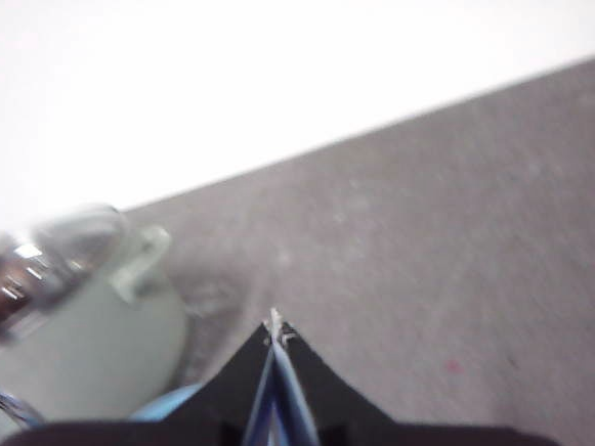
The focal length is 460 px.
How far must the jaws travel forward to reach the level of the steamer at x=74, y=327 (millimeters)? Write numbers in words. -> one hundred sixty millimetres
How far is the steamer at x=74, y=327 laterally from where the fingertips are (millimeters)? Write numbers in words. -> one hundred thirty-seven millimetres left
